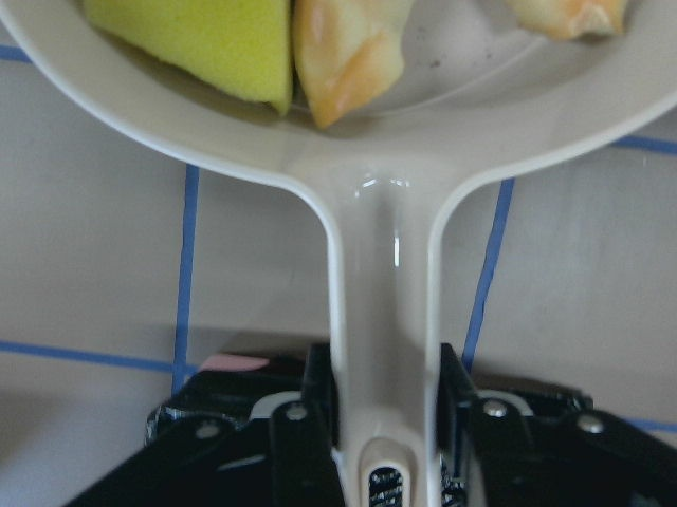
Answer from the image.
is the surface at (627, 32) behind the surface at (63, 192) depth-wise No.
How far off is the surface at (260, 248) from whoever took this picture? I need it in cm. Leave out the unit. 38.2
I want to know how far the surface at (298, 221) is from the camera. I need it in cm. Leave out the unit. 37.4
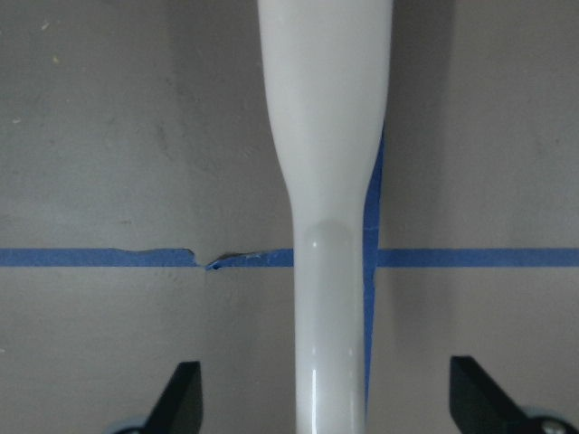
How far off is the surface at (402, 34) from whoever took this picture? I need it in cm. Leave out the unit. 16.6
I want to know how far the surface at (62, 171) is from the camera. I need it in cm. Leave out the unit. 19.1
